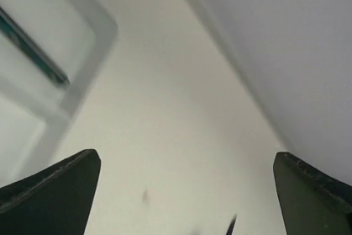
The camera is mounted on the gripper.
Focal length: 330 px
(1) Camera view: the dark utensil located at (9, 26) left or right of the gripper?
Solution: My answer: left.
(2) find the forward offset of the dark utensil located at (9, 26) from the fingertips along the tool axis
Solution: About 13.9 centimeters, forward only.
